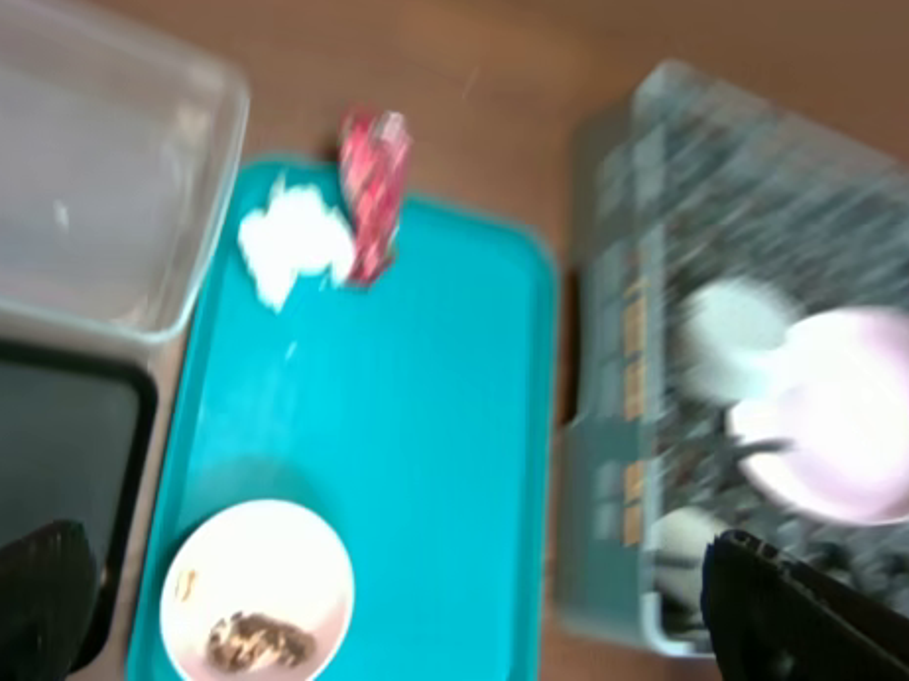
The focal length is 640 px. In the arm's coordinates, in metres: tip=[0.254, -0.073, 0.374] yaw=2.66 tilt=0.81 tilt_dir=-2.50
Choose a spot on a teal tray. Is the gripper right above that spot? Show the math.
Teal tray: at (366, 398)
Where the gripper would land: (165, 504)
Offset right in the picture ≈ 0.143 m
Offset up in the picture ≈ 0.081 m
Picture right, in the arm's axes = (cos(yaw), sin(yaw)) = (cos(2.66), sin(2.66)) = (-0.886, 0.463)
Picture up, in the arm's axes = (-sin(yaw), cos(yaw)) = (-0.463, -0.886)
Move = offset right * picture right + offset up * picture up = 0.143 * (-0.886, 0.463) + 0.081 * (-0.463, -0.886) = (-0.164, -0.006) m
New position = tip + move = (0.254, -0.073) + (-0.164, -0.006) = (0.090, -0.079) m
Length of the move = sqrt((-0.164)^2 + (-0.006)^2) = 0.164 m
Lined up (within 0.02 m)? 0.164 >= 0.02, so no
